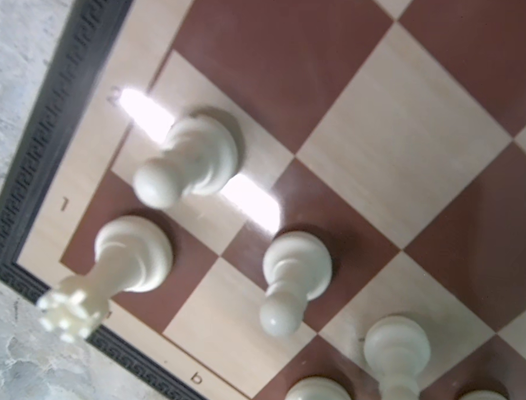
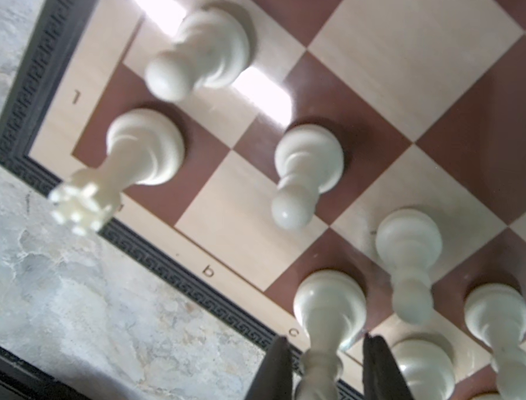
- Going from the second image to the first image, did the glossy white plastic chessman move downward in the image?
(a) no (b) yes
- b
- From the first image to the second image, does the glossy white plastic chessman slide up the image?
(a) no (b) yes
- b
